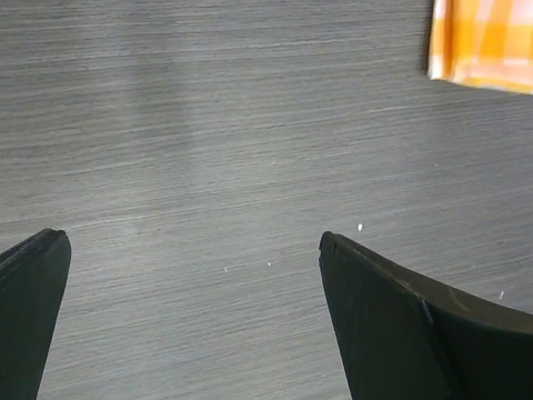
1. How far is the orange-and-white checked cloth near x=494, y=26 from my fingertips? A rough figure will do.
0.31 m
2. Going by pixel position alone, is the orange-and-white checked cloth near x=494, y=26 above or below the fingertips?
above
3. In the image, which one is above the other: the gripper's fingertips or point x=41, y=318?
the gripper's fingertips
